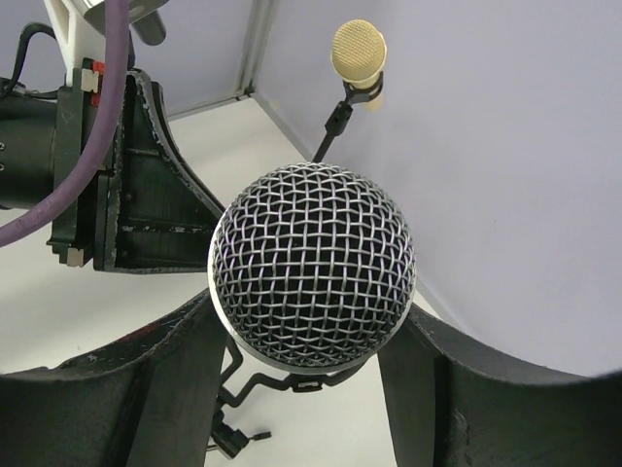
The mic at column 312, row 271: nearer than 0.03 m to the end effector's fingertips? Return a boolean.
False
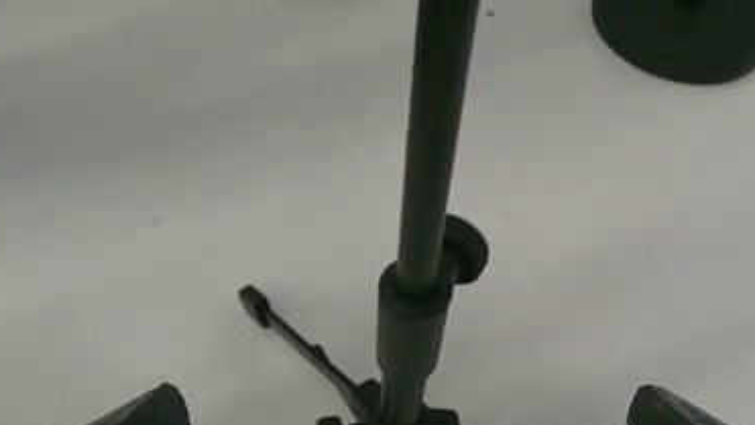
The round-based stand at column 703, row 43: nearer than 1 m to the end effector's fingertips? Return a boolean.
True
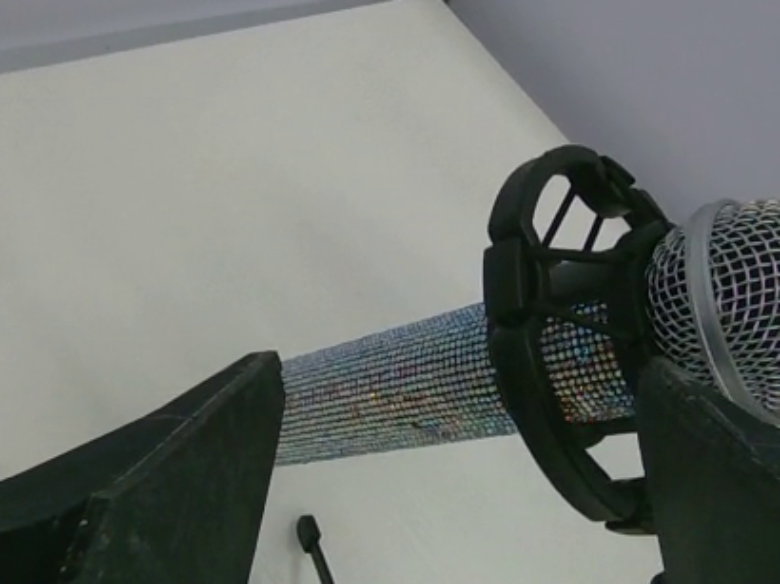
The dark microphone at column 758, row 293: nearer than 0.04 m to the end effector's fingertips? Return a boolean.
False
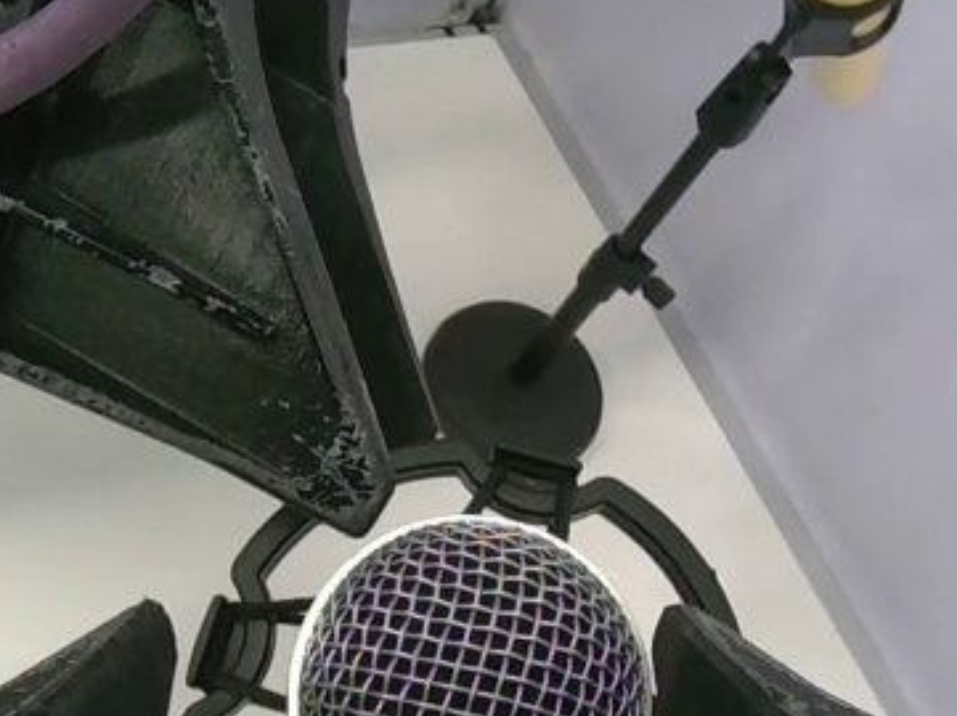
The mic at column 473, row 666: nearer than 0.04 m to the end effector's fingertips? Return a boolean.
True
